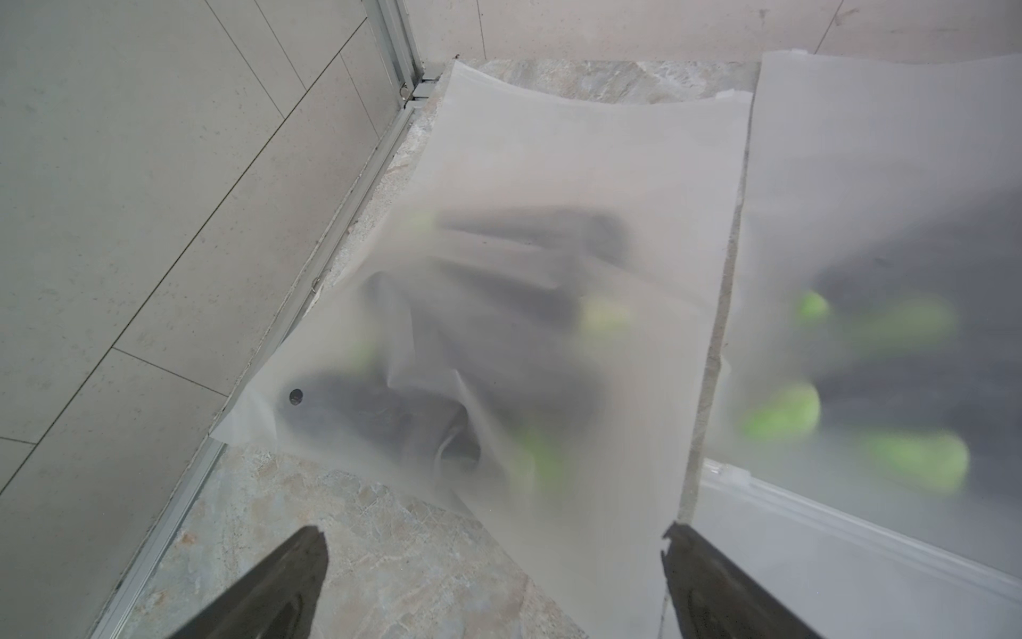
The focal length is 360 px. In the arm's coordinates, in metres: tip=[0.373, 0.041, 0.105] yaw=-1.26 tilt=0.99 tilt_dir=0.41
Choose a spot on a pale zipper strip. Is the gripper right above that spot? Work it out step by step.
Pale zipper strip: pixel (865, 530)
Spot straight below the gripper: (524, 544)
Error right in the image ≈ 0.146 m
Error up in the image ≈ 0.003 m
Image right, in the arm's axes = (cos(yaw), sin(yaw)) = (cos(-1.26), sin(-1.26)) = (0.306, -0.952)
Image up, in the arm's axes = (-sin(yaw), cos(yaw)) = (0.952, 0.306)
Move = error right · image right + error up · image up = 0.146 · (0.306, -0.952) + 0.003 · (0.952, 0.306) = (0.048, -0.138) m
Goal = tip + move = (0.373, 0.041) + (0.048, -0.138) = (0.421, -0.097) m
Length of the move = √(0.048² + (-0.138)²) = 0.146 m
Lined up (within 0.02 m)? 0.146 ≥ 0.02, so no
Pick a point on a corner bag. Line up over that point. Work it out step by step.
Corner bag: pixel (582, 155)
Spot straight below the gripper: (524, 544)
Error right in the image ≈ 0.054 m
Error up in the image ≈ 0.239 m
Image right, in the arm's axes = (cos(yaw), sin(yaw)) = (cos(-1.26), sin(-1.26)) = (0.306, -0.952)
Image up, in the arm's axes = (-sin(yaw), cos(yaw)) = (0.952, 0.306)
Move = error right · image right + error up · image up = 0.054 · (0.306, -0.952) + 0.239 · (0.952, 0.306) = (0.244, 0.022) m
Goal = tip + move = (0.373, 0.041) + (0.244, 0.022) = (0.617, 0.063) m
Length of the move = √(0.244² + 0.022²) = 0.245 m
Lined up already (within 0.02 m)? 0.245 ≥ 0.02, so no
